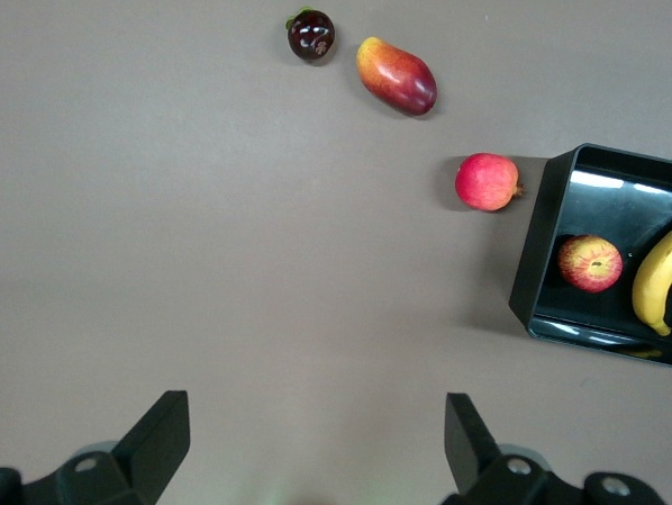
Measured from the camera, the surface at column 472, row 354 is 25 inches away.
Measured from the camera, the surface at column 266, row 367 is 26 inches away.
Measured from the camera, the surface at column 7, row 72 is 25 inches away.
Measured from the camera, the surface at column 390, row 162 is 24 inches away.
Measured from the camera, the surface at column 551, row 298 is 25 inches away.
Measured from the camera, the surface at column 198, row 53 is 24 inches away.
